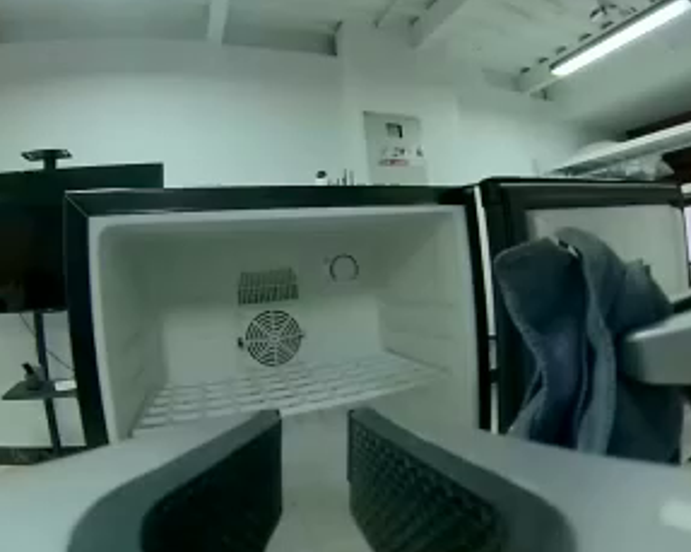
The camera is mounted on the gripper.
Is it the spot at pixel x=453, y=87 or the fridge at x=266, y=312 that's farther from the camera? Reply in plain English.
The spot at pixel x=453, y=87.
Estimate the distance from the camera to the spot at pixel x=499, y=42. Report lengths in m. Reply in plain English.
2.60 m or so.
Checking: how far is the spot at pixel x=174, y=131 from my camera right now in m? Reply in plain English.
2.05 m or so.
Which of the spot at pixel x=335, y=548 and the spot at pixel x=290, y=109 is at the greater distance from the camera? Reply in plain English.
The spot at pixel x=290, y=109 is farther.
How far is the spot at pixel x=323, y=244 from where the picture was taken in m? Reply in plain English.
I'd say 0.55 m.
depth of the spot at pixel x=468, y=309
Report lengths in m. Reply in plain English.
Somewhere near 0.40 m.
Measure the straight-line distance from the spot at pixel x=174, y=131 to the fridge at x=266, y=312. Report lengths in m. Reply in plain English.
2.06 m or so.
